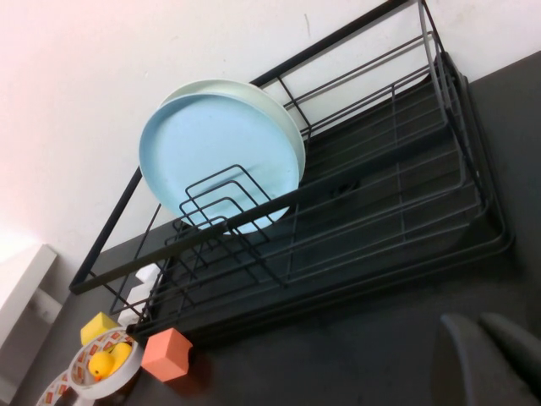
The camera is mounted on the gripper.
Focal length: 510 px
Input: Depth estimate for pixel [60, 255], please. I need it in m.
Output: ~1.001 metres
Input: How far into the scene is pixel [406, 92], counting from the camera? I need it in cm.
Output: ~64.8 centimetres
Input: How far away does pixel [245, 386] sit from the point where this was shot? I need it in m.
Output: ~0.492 metres
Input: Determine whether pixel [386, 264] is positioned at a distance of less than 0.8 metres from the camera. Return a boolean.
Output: true
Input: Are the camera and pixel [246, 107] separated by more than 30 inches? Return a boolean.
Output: false
